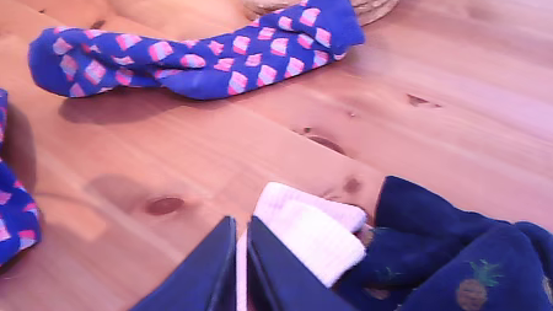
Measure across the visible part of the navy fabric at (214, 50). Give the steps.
True size ≈ 28.9 cm
Opposite edges: (34, 78), (361, 29)
Size in pixels = √((361 − 34)² + (78 − 29)²) = 331 px
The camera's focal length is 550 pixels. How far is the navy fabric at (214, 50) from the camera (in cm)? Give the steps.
Distance = focal length × true size / size in pixels = 550 × 28.9 / 331 = 48.0 cm
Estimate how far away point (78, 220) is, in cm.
39.7
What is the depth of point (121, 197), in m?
0.410
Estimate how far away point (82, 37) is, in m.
0.472
